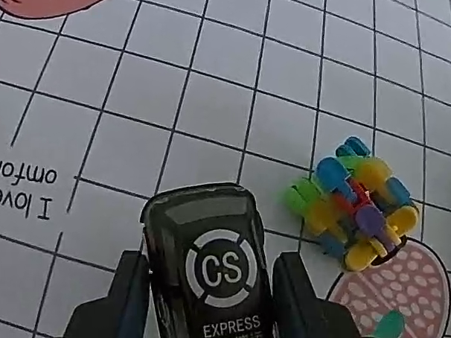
[request] In this photo, which way should my eyes move to go from the black toy car located at (210, 283) to the multicoloured plastic block toy located at (359, 213), right or left?
[reply] Right
[request] If the black toy car located at (210, 283) drifted to the right in the image, would it gain clearance from the multicoloured plastic block toy located at (359, 213)?
[reply] No
[request] Scrolling through this picture from its upper end, which of the black toy car located at (210, 283) or the multicoloured plastic block toy located at (359, 213) do you come across first?
[reply] The multicoloured plastic block toy
